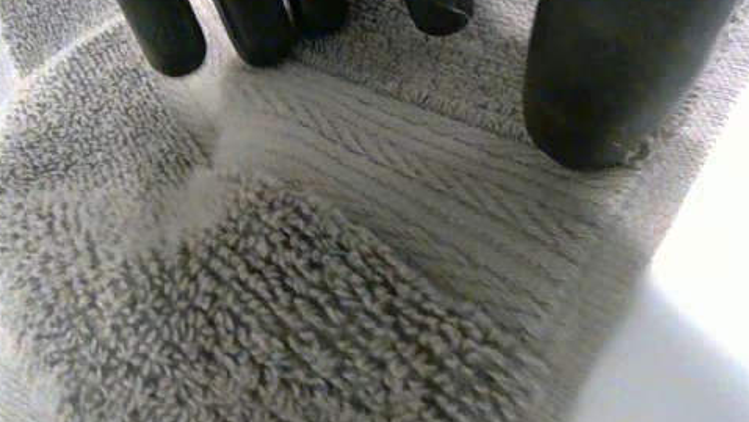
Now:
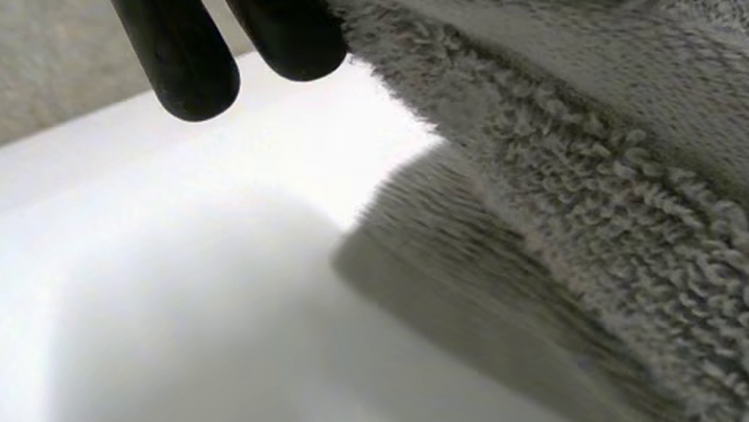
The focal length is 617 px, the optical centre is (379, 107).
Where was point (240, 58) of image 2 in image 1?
out of view
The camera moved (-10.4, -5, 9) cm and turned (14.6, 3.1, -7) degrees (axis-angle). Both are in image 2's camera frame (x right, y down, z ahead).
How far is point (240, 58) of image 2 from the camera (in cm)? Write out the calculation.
Same point in image 1: out of view, so can't triangulate
Estimated depth ≈ 54.3 cm
